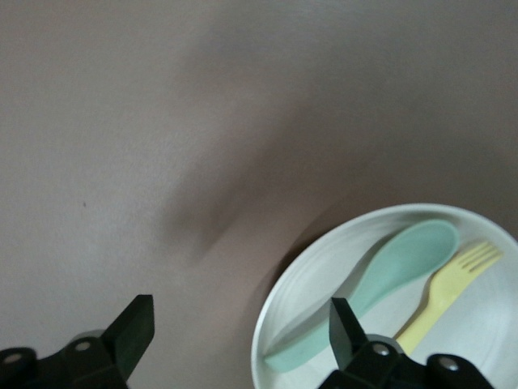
1. In which direction and by how much should the end effector translate sideways to align with the fork?
About 14.3 cm right.
2. would 3 cm of forward travel leave the gripper short of the plate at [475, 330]
Yep
3. Is the gripper lined up with the grey-green spoon to within 5 cm?
Nope
